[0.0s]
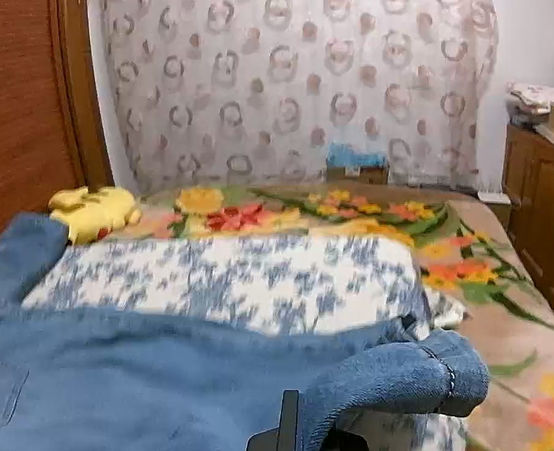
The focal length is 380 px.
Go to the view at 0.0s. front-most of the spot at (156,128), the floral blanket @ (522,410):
The floral blanket @ (522,410).
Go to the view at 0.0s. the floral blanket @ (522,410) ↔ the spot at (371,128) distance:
1.8 m.
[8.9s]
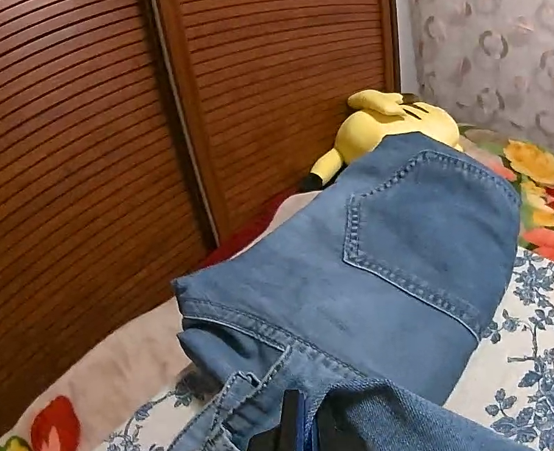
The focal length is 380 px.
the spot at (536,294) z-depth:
0.2 m.
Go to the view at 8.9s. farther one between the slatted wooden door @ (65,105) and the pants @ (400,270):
The slatted wooden door.
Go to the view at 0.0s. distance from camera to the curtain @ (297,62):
1.9 m.
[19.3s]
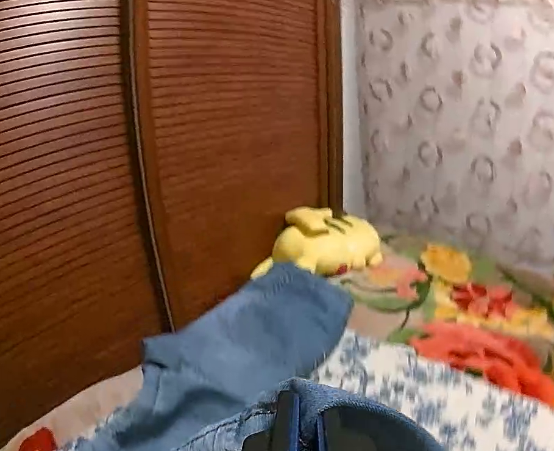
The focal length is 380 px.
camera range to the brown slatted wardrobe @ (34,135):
0.7 m.
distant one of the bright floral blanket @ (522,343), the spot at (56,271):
The bright floral blanket @ (522,343).
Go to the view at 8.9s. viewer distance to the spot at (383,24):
0.9 m.
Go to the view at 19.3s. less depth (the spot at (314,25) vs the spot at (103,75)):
The spot at (103,75).
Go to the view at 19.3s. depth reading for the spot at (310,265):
1.1 m.
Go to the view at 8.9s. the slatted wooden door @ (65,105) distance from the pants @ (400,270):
0.5 m.
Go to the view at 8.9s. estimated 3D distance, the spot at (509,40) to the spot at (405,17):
0.5 m.
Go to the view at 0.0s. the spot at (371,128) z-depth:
2.0 m.
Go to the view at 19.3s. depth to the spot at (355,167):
2.3 m.
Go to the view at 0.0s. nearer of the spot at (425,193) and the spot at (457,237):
The spot at (457,237).
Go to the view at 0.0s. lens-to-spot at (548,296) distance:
1.4 m.
